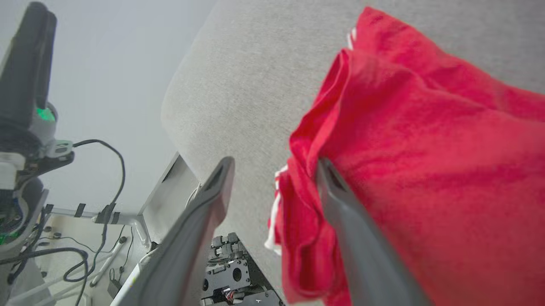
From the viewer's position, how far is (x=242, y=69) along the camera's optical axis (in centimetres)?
27.2

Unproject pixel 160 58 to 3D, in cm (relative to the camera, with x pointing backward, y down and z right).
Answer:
(-61.5, -27.9, -32.9)

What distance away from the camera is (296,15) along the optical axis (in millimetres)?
240

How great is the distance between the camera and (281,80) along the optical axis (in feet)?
0.730

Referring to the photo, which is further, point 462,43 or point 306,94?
point 306,94

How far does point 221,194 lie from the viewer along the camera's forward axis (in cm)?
8.7

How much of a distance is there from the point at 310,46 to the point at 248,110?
95 mm

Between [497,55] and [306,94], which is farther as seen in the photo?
[306,94]

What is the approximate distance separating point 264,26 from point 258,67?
0.213ft

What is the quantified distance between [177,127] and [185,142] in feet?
0.147

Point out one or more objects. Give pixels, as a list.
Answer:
- red garment (425,170)

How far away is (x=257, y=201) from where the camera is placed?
20.5 cm

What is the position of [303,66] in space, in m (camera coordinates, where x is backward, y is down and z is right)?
(-0.209, -0.085, 0.032)

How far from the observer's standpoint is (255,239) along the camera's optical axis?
0.655ft

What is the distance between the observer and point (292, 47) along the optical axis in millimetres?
226

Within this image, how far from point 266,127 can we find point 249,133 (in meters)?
0.025

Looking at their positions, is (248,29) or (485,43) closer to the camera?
(485,43)

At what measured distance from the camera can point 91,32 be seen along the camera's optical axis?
516 millimetres
